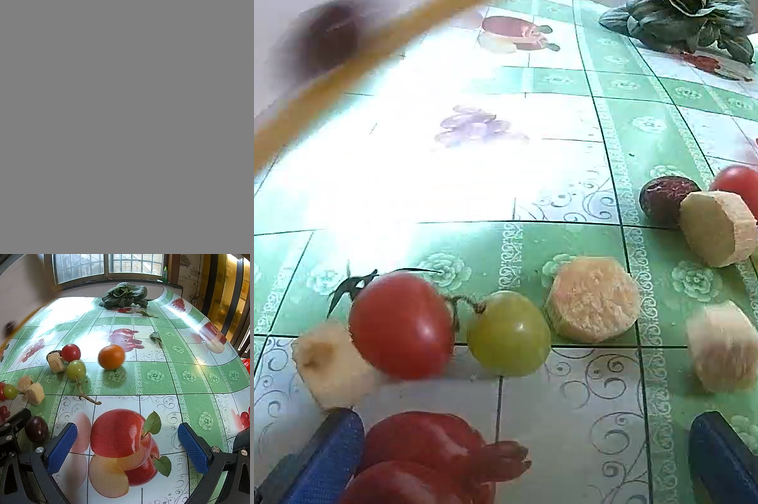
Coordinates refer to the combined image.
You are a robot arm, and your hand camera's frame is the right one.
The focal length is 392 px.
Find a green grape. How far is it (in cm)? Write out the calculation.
Pixel: (507, 333)
Edge pixels: (477, 315), (546, 358)
Size in pixels = sqrt((546 - 477)^2 + (358 - 315)^2) = 81 px
Physical size ≈ 2.4 cm
Distance from the camera = focal length * physical size / size in pixels = 392 * 2.4 / 81 = 11.6 cm
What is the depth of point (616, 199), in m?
0.17
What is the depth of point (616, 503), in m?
0.10
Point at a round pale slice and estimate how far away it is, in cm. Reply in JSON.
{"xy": [593, 298], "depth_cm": 12.6}
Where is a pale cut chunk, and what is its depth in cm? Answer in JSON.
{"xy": [329, 362], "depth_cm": 9.9}
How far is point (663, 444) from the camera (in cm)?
11.0
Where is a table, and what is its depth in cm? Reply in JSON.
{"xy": [716, 105], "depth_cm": 25.0}
